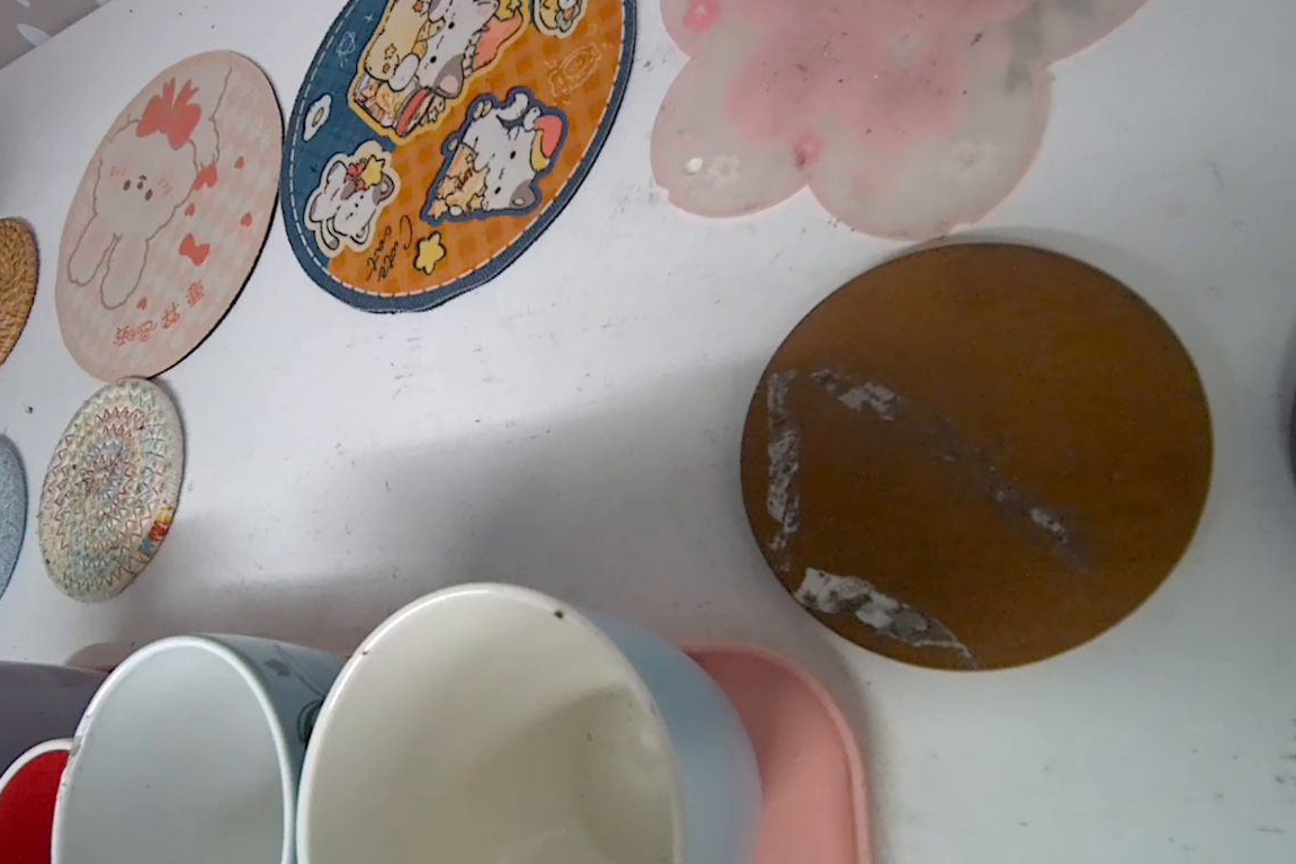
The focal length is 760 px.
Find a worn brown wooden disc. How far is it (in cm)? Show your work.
Position in the image: (976, 442)
Edge pixels: (976, 245), (976, 668)
Size in pixels = 668 − 245 = 423 px
True size ≈ 10.8 cm
Depth = focal length × true size ÷ size in pixels = 760 × 10.8 ÷ 423 = 19.4 cm
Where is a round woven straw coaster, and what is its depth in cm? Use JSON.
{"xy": [114, 480], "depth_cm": 37.8}
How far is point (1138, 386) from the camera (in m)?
0.186
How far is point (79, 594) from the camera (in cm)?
37.4
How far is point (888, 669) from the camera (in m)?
0.209
